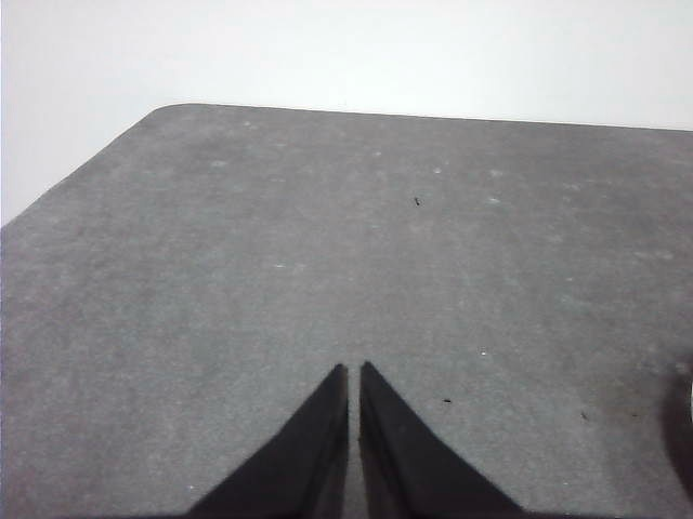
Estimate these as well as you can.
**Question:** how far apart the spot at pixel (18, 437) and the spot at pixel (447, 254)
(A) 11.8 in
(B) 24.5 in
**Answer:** A

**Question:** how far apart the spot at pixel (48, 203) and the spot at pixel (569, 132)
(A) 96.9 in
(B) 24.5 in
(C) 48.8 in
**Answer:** B

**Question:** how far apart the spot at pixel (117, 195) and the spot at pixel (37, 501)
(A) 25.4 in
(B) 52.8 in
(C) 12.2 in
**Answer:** C

